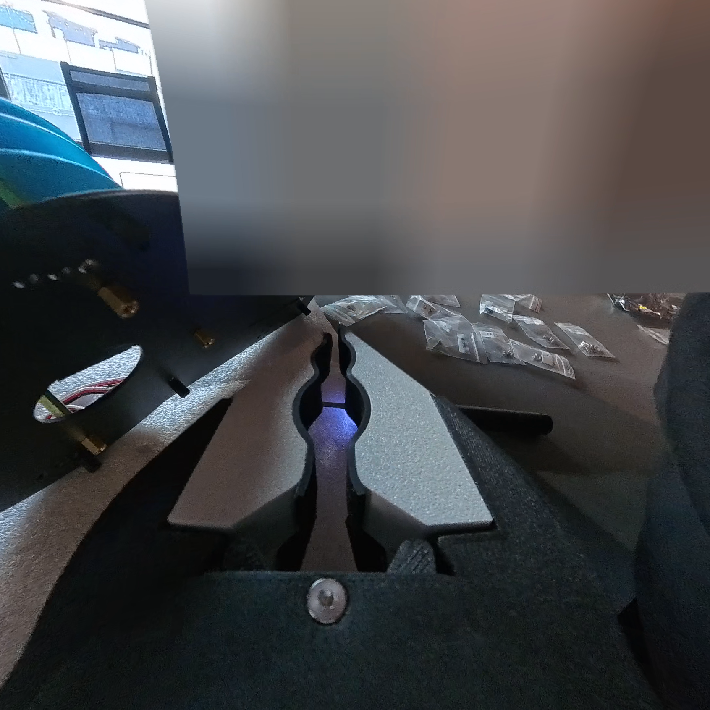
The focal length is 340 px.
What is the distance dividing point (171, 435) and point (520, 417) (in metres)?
0.24

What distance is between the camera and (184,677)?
1.59 inches

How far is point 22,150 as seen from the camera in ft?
0.33

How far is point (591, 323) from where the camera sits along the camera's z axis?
47.0 centimetres

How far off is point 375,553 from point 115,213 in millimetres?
175

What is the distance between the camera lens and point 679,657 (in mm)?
156

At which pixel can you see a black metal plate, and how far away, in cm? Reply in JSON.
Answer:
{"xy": [43, 310], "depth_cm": 7.9}

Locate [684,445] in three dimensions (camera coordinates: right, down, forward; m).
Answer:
(0.141, 0.040, 0.153)

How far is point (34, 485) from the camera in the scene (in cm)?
14.2

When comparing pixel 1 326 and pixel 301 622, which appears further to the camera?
pixel 1 326

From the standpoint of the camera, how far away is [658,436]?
312 millimetres

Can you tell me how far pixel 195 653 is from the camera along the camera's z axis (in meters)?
0.04

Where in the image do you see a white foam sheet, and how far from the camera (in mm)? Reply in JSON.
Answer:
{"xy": [65, 507], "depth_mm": 148}

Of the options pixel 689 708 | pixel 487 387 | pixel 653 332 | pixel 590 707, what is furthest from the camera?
pixel 653 332

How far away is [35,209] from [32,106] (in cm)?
370.6

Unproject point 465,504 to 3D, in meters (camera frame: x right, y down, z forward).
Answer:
(0.022, 0.030, 0.068)

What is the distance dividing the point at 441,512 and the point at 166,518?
54mm

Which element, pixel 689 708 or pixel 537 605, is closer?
pixel 537 605

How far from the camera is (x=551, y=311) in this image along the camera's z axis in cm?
47.3
